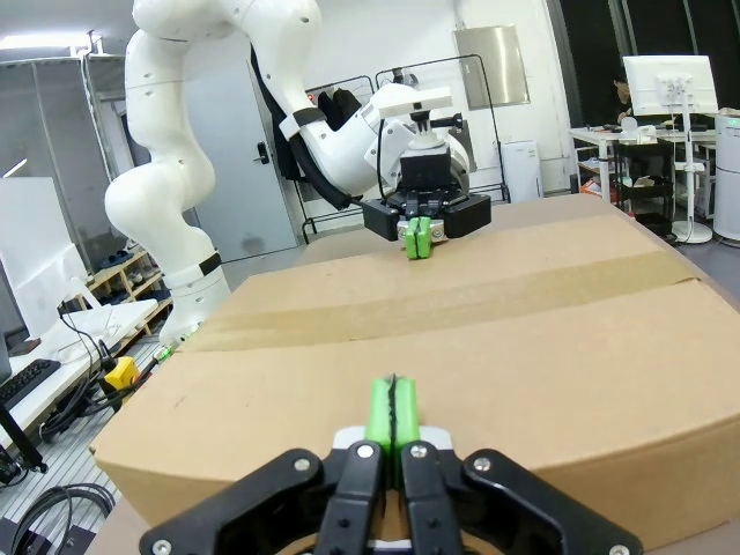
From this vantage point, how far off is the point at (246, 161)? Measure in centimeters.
364.5 cm
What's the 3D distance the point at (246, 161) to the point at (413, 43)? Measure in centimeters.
188.9 cm
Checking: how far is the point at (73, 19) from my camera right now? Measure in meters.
2.030 m
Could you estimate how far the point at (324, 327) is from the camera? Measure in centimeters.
24.1 cm
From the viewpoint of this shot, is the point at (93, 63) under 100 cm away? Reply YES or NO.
NO
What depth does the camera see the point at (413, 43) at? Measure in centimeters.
324.8 cm
